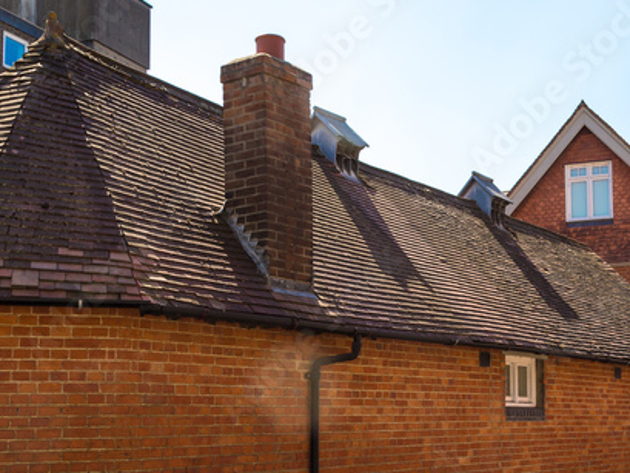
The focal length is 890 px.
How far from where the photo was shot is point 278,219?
30.8 ft

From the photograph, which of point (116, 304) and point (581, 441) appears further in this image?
point (581, 441)

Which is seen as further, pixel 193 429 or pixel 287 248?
pixel 287 248

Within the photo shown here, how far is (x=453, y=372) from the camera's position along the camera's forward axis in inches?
428

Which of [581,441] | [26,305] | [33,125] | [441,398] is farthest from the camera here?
[581,441]

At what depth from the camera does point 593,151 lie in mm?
23510

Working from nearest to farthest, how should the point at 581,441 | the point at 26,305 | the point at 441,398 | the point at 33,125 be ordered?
the point at 26,305 → the point at 33,125 → the point at 441,398 → the point at 581,441

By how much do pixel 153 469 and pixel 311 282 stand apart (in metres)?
2.77

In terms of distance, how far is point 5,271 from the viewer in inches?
287

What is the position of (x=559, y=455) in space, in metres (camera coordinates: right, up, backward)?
(3.62, -3.24, -12.58)

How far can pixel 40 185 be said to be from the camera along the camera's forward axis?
8.27m

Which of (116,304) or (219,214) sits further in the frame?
(219,214)

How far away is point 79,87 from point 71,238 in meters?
2.91

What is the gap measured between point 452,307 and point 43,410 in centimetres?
580

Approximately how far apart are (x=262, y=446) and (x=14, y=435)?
2.25m

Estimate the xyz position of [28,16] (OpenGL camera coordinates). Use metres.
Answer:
(-10.87, 8.40, -37.88)

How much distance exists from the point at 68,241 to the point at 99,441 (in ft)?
5.50

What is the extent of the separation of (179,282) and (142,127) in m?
3.13

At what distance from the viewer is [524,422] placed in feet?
39.1

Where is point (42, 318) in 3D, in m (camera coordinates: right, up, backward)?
(-2.10, -0.66, -7.35)

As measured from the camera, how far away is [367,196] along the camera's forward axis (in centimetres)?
1401

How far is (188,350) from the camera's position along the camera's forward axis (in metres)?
7.97

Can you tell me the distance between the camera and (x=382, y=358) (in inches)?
390
